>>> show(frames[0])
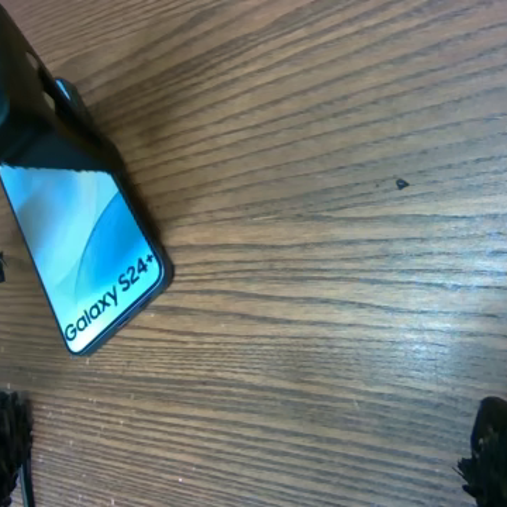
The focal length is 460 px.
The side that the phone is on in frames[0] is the left.
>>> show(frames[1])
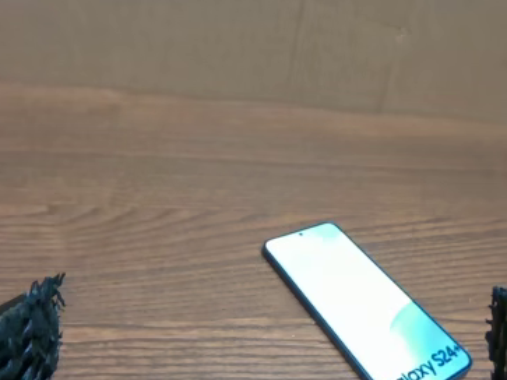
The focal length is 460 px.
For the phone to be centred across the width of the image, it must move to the left.
